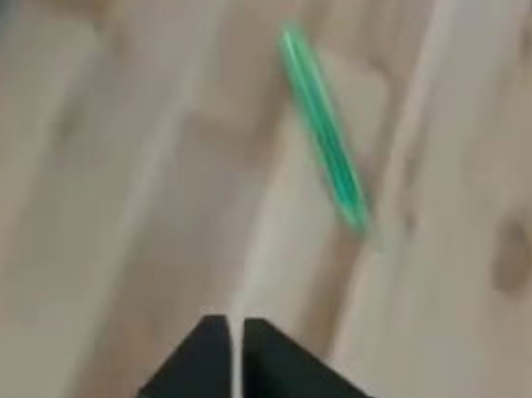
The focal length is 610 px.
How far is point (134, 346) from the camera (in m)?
0.224
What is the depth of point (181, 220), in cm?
23.7
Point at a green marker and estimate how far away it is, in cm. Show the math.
Location: (316, 106)
Edges: (285, 27), (366, 234)
Size in pixels = √((366 - 285)² + (234 - 27)²) = 222 px
True size ≈ 9.5 cm
Distance = focal length × true size / size in pixels = 610 × 9.5 / 222 = 26.1 cm
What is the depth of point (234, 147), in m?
0.246
